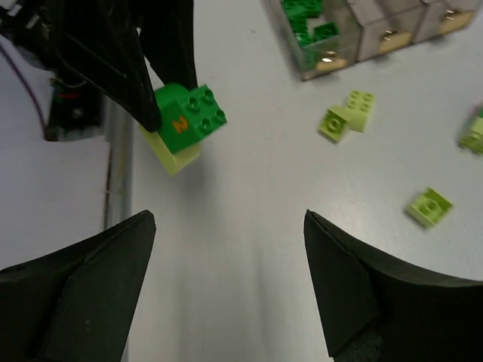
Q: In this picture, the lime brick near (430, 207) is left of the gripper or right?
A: Looks like right.
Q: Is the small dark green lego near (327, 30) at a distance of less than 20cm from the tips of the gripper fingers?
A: no
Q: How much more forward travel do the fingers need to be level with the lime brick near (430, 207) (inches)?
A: 4.1in in the pointing direction.
